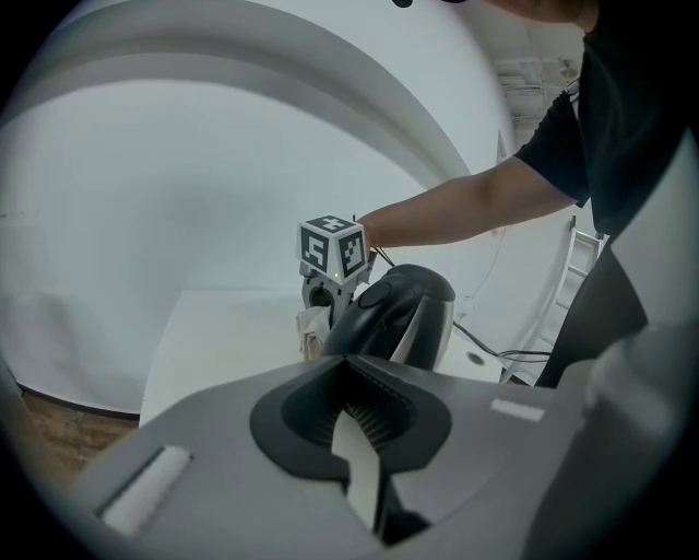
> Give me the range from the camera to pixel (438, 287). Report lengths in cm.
16.2 cm.
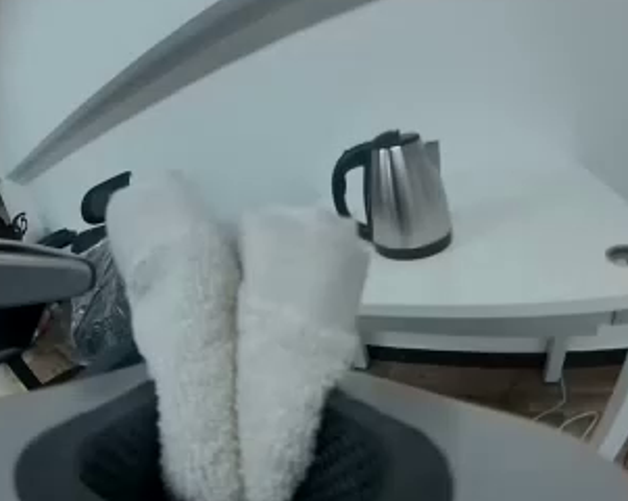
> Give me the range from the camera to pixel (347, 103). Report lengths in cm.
90.3 cm.
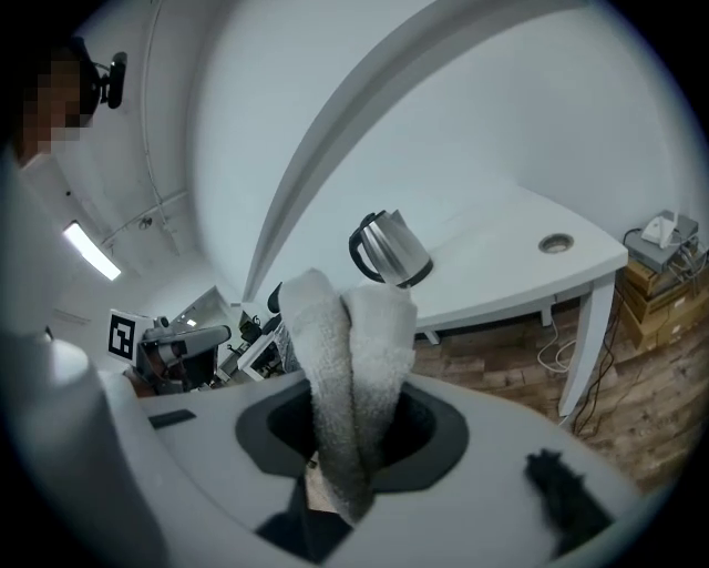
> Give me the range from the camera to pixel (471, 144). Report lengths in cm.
44.3 cm.
